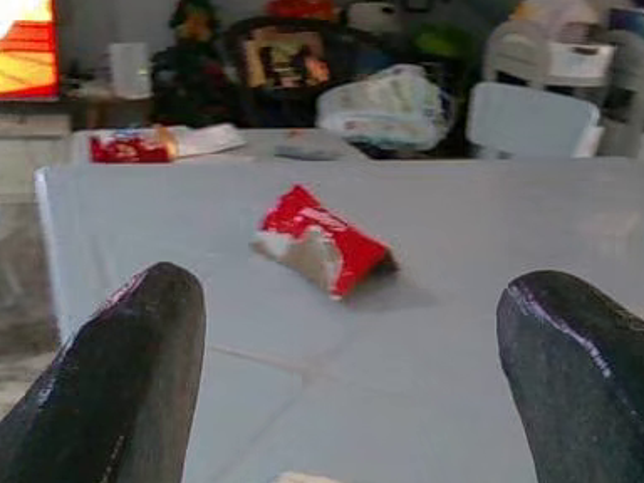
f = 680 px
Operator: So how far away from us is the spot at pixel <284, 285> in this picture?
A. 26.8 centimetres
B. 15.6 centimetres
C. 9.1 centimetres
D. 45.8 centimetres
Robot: D. 45.8 centimetres
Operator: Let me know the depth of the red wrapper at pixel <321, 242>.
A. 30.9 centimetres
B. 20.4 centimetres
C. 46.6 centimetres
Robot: C. 46.6 centimetres
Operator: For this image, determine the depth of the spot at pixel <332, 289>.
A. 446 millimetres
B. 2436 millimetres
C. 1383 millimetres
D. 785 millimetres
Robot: A. 446 millimetres
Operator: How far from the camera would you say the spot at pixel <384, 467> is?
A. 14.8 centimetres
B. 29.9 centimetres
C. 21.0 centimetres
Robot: B. 29.9 centimetres
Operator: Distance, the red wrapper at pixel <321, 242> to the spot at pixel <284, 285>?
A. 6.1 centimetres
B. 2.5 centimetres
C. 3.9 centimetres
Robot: C. 3.9 centimetres
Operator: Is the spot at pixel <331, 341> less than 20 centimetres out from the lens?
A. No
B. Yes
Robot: A. No
